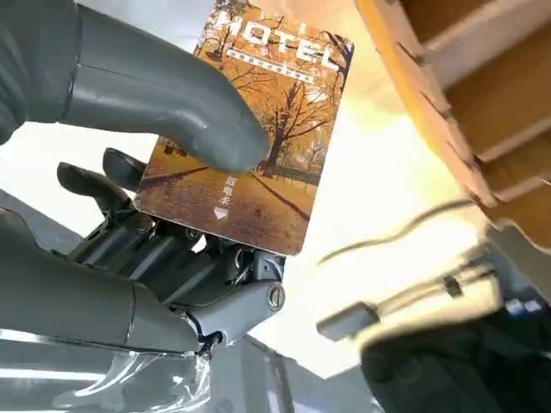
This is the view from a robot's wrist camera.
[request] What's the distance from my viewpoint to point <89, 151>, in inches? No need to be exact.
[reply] About 9 in.
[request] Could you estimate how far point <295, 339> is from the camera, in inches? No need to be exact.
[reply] I'd say 20 in.
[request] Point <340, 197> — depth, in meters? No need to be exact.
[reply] Its depth is about 0.33 m.
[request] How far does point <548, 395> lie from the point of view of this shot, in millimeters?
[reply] It's about 487 mm away.
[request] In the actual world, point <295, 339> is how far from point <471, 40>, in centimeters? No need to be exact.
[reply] Estimated: 42 cm.
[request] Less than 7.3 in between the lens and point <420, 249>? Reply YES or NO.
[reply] NO
